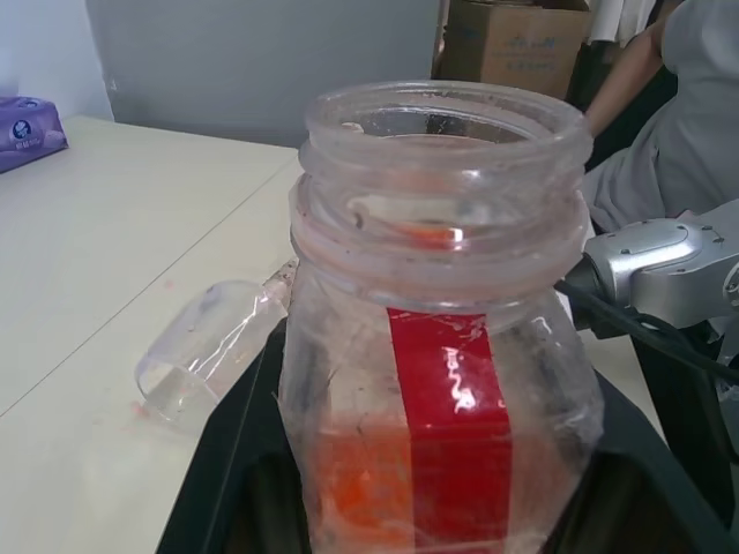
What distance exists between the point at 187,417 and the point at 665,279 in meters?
0.286

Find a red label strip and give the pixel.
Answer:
(449,417)

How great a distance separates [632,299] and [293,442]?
0.257 meters

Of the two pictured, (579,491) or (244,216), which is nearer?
(579,491)

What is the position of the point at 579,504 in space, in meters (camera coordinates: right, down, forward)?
(0.030, 0.033, 0.064)

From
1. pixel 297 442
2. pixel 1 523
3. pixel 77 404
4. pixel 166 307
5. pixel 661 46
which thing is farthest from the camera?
pixel 661 46

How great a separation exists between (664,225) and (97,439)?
1.177 ft

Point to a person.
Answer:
(681, 104)

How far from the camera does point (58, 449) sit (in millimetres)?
251

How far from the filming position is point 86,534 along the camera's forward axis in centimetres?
21.4

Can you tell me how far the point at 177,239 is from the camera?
442 millimetres

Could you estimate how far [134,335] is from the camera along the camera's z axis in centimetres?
32.7

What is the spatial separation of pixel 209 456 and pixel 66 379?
11.52 inches

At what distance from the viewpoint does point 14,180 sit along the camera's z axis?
53.4 cm

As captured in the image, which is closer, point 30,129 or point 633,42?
point 30,129

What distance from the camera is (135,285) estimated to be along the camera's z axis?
1.239 ft

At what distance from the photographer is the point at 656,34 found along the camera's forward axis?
34.67 inches

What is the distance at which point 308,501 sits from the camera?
6.5cm

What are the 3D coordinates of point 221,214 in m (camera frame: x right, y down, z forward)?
(-0.160, -0.069, 0.489)
